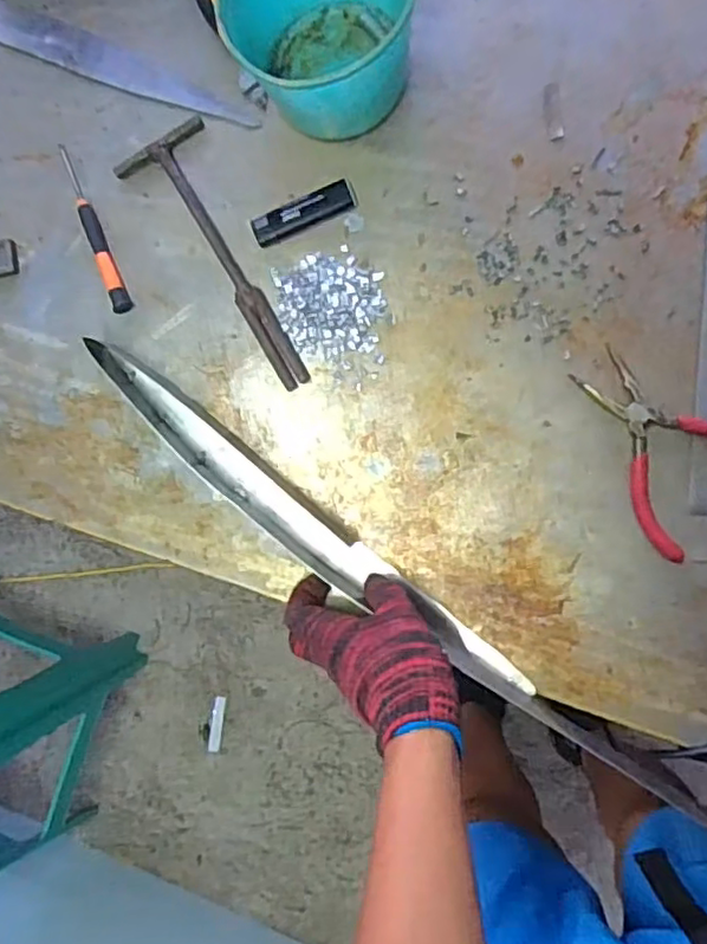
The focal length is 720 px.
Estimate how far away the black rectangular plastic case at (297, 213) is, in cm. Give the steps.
Edges: (254, 236), (353, 191)
Real size ≈ 8.3 cm
Size in pixels = √((353 − 254)² + (236 − 191)²) = 109 px
Depth = focal length × real size ÷ size in pixels = 720 × 8.3 ÷ 109 = 54.8 cm
